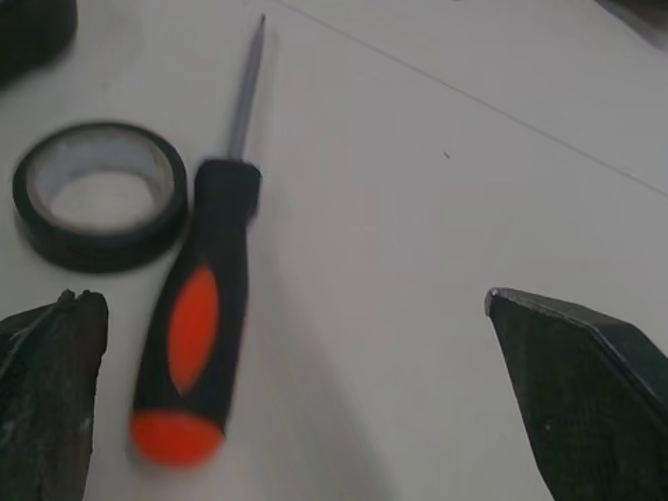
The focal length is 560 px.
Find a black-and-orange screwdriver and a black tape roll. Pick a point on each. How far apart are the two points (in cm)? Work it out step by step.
Black-and-orange screwdriver: at (190, 358), depth ≈ 13.2 cm
Black tape roll: at (78, 151), depth ≈ 17.7 cm
Difference in the image plane ≈ 7.1 cm
Depth difference = 17.7 − 13.2 = 4.5 cm
Straight-line distance = √(difference in the image plane² + depth difference²) = √(7.1² + 4.5²) = 8.4 cm
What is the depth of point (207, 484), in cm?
13.3
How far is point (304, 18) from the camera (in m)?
0.256
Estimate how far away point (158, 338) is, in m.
0.136
